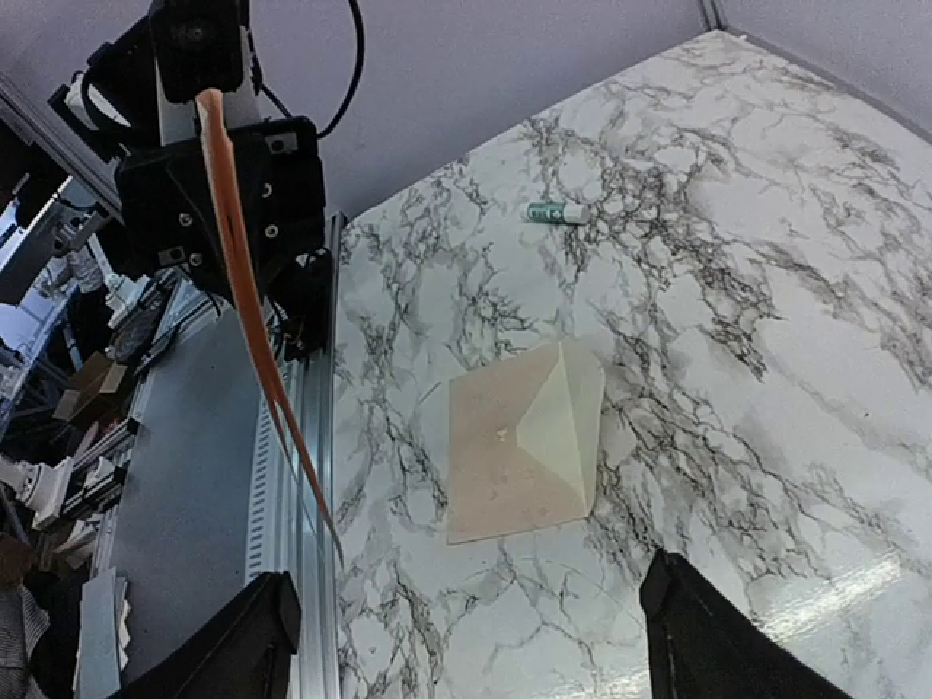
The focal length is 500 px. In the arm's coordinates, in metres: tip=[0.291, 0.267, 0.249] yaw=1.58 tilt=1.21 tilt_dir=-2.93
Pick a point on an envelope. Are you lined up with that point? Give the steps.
Envelope: pixel (522, 441)
Spot straight below the gripper: (637, 655)
Gap right in the image ≈ -0.065 m
Gap up in the image ≈ 0.177 m
Image right, in the arm's axes = (cos(yaw), sin(yaw)) = (cos(1.58), sin(1.58)) = (-0.009, 1.000)
Image up, in the arm's axes = (-sin(yaw), cos(yaw)) = (-1.000, -0.009)
Move = gap right * image right + gap up * image up = -0.065 * (-0.009, 1.000) + 0.177 * (-1.000, -0.009) = (-0.176, -0.067) m
New position = tip + move = (0.291, 0.267) + (-0.176, -0.067) = (0.115, 0.200) m
Distance to move = sqrt((-0.176)^2 + (-0.067)^2) = 0.188 m
Lined up (within 0.02 m)? 0.188 >= 0.02, so no
